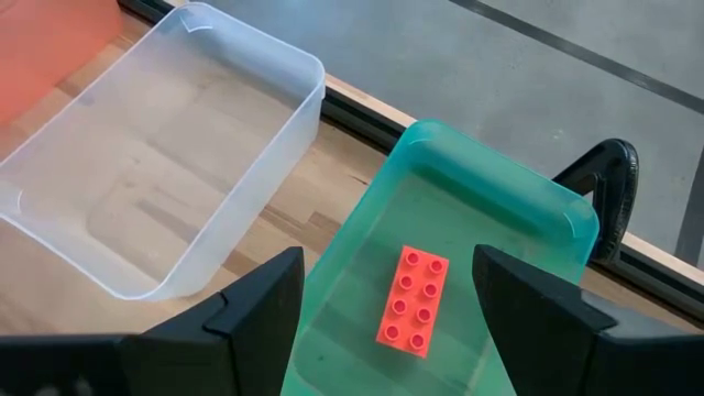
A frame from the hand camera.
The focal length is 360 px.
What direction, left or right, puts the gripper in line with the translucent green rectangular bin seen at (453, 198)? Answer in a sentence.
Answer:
With the gripper as reference, the translucent green rectangular bin seen at (453, 198) sits to the right.
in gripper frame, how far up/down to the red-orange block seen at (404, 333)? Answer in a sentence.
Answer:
For the arm to point straight at the red-orange block seen at (404, 333), its up/down shift in the end effector's frame is 10.1 cm down.
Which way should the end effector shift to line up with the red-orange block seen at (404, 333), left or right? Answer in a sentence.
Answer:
For alignment with the red-orange block seen at (404, 333), the direction of travel is right.
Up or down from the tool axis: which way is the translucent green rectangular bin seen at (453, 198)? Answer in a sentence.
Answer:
To aim directly at the translucent green rectangular bin seen at (453, 198), the end effector must shift, in its own frame, down.
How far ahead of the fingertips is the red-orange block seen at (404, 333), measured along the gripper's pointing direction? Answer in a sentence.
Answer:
Only counting the approach direction, the red-orange block seen at (404, 333) is forward of the fingertip plane by 8.2 cm.
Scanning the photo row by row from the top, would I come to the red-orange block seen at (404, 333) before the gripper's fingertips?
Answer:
No.
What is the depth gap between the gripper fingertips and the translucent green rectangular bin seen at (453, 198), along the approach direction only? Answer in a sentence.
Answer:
The remaining forward travel before the fingers are even with the translucent green rectangular bin seen at (453, 198) is 16.4 cm.
